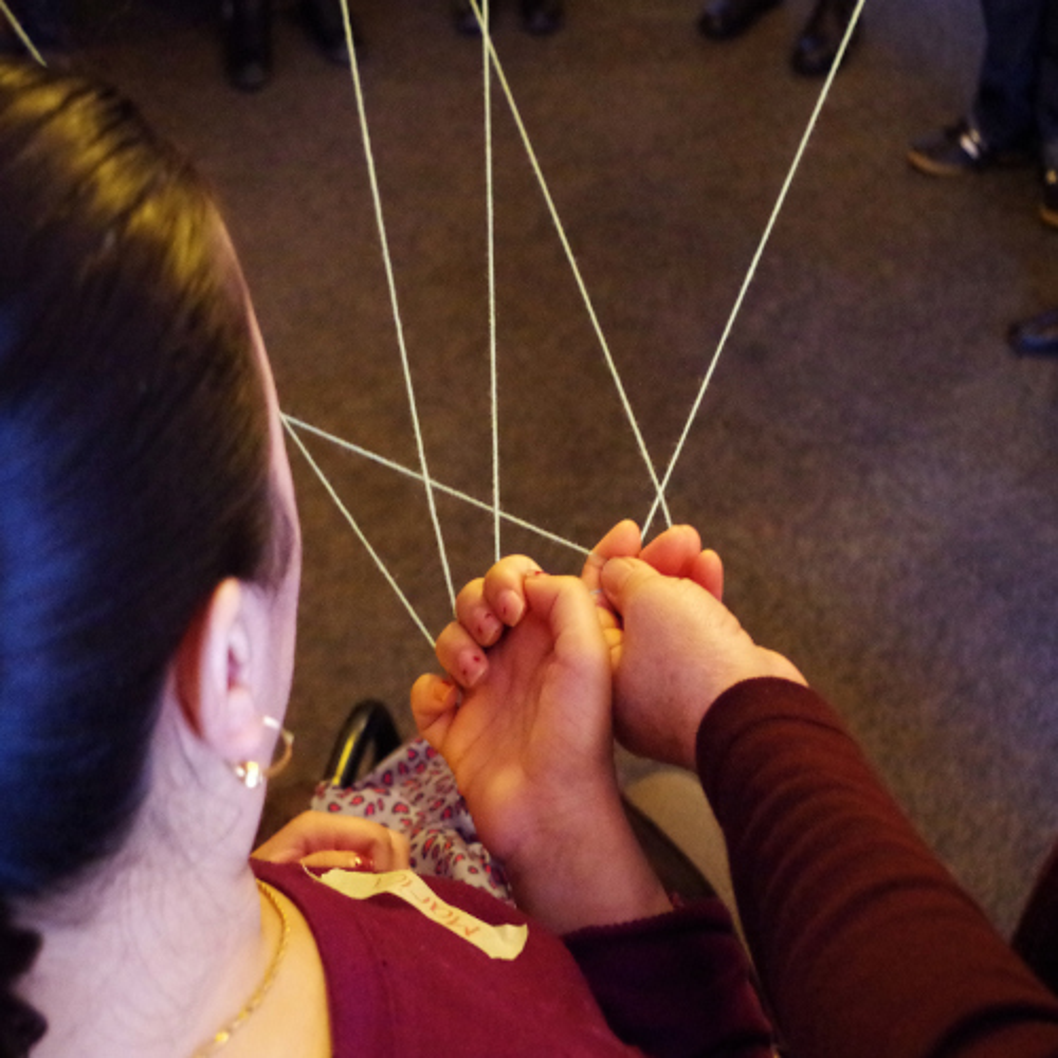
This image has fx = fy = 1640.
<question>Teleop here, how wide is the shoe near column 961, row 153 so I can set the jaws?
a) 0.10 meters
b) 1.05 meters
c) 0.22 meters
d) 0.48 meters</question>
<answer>a</answer>
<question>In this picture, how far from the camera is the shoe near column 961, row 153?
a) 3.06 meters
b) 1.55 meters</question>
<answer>a</answer>
